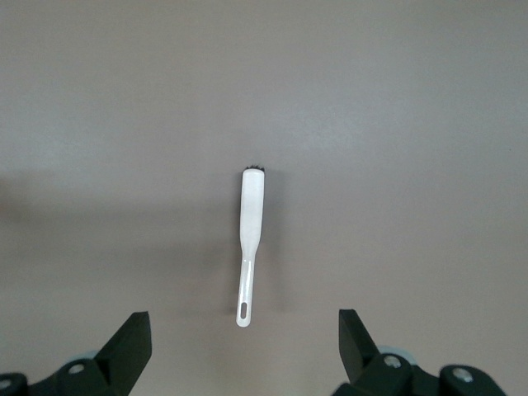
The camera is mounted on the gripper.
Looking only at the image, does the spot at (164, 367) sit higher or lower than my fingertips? lower
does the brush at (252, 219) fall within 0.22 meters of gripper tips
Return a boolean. false
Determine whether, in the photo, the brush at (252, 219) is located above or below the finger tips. above
